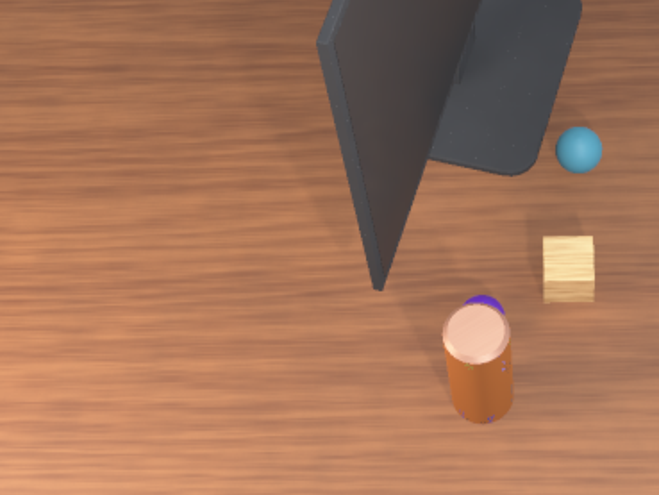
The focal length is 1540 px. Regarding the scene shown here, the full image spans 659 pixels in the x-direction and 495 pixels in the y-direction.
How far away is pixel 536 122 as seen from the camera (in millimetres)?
1424

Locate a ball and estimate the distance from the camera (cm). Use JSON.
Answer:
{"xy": [579, 149], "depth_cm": 136.9}

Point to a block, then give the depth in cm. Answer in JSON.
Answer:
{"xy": [568, 268], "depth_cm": 131.0}

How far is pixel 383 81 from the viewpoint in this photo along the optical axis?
113.8 cm

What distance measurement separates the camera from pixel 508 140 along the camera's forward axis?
141.9 cm

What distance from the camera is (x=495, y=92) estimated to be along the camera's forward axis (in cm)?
144.6

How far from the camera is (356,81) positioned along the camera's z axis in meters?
1.07

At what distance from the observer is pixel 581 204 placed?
1.39 metres

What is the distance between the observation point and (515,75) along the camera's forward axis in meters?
1.45

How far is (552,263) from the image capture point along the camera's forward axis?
4.312ft
